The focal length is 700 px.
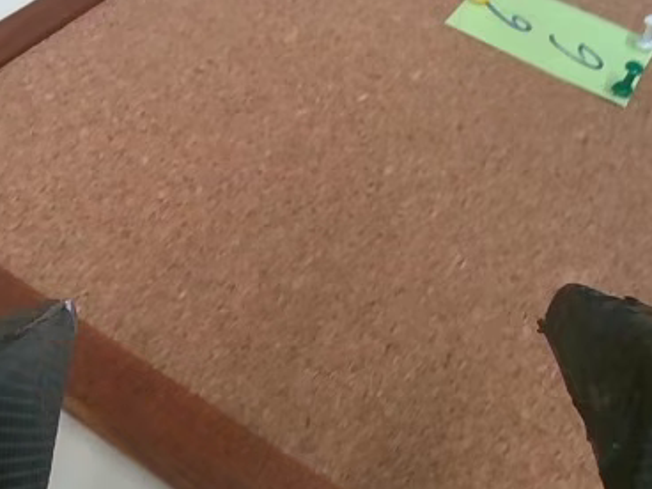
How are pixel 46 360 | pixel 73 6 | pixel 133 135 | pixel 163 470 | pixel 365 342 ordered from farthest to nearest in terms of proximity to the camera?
1. pixel 73 6
2. pixel 133 135
3. pixel 365 342
4. pixel 163 470
5. pixel 46 360

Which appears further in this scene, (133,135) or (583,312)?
(133,135)

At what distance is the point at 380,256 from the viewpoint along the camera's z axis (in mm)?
206

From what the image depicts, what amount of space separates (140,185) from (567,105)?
0.16 m

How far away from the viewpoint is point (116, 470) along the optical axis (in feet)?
0.53

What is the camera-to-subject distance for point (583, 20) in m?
0.30

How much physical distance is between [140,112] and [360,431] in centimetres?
12.9

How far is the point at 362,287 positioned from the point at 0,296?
0.321 feet

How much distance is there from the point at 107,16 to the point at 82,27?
11 mm

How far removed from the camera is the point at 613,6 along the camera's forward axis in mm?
314

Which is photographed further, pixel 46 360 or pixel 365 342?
pixel 365 342

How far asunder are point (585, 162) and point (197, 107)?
0.13m

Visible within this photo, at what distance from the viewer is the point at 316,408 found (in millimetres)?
172

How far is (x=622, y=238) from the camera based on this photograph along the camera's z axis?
22.5 centimetres

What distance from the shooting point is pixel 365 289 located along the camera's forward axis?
0.648ft

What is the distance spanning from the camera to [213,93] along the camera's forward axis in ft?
0.79

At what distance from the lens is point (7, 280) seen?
0.586ft

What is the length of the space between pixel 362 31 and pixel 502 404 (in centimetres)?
16.0

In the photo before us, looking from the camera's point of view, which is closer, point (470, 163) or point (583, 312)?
point (583, 312)

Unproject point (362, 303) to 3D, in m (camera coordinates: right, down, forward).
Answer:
(0.010, 0.017, 0.194)

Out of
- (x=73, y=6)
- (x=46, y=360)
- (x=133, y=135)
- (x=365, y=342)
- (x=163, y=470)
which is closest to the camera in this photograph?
(x=46, y=360)

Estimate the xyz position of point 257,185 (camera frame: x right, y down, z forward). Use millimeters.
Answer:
(-22, -18, 217)

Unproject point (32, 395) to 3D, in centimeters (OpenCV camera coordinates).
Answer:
(-3.6, 1.9, 8.3)
